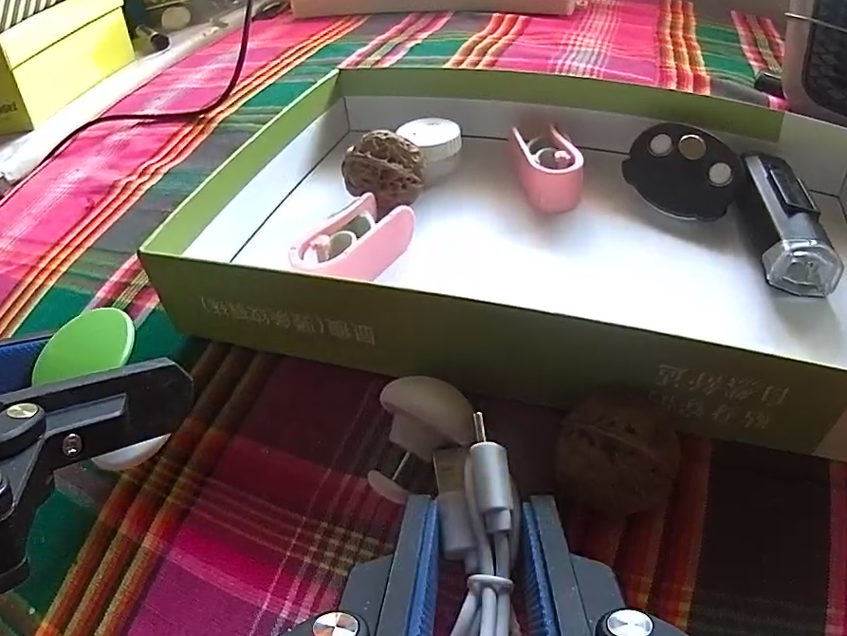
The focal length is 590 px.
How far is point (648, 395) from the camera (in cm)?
13.4
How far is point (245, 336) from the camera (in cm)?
17.0
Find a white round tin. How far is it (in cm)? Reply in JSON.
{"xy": [432, 140], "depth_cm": 21.7}
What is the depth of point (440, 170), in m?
0.224
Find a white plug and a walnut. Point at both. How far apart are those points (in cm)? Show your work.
White plug: at (426, 405), depth ≈ 13.3 cm
Walnut: at (617, 453), depth ≈ 12.3 cm
Offset across the image ≈ 4.3 cm
Depth offset = 13.3 - 12.3 = 1.0 cm
Distance = √(offset across the image² + depth offset²) = √(4.3² + 1.0²) = 4.4 cm
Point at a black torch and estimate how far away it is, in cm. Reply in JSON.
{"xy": [791, 225], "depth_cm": 17.2}
